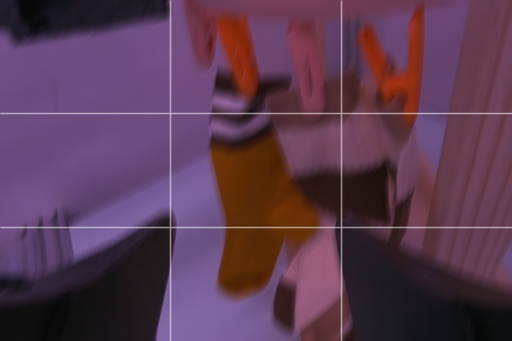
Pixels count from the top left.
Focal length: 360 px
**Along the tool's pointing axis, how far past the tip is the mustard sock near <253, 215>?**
10.9 centimetres.

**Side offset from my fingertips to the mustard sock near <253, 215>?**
Left 0.2 centimetres.

